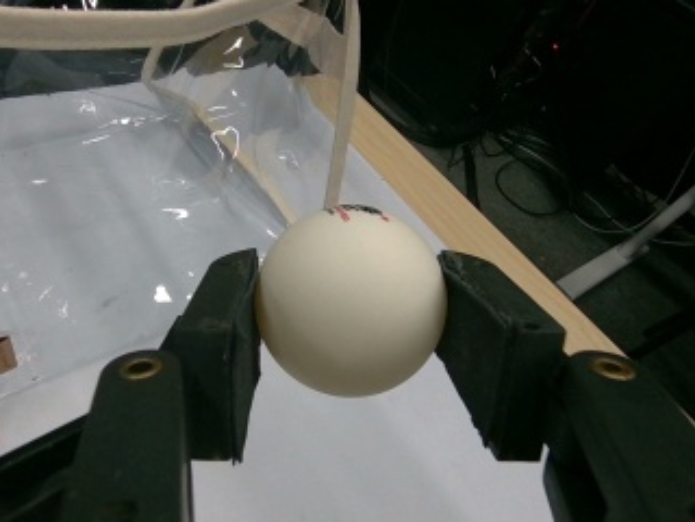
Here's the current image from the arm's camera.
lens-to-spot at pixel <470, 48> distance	1446 millimeters
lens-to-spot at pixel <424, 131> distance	1621 millimeters
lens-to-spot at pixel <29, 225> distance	317 millimeters
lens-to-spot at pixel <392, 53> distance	1534 millimeters
